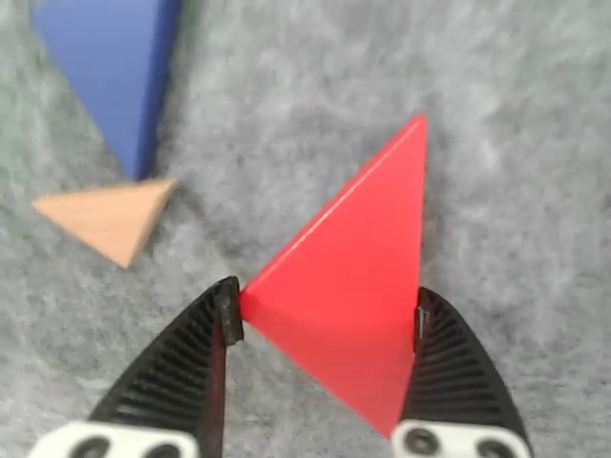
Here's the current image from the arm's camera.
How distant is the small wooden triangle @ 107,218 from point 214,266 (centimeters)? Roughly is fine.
Roughly 4 cm.
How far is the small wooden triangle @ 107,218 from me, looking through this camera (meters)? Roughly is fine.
Close to 0.13 m.
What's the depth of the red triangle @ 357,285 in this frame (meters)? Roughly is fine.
Roughly 0.12 m.
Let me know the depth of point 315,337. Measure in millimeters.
Approximately 126 mm.
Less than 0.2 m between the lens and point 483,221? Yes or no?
Yes.
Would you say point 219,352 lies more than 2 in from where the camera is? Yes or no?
Yes.
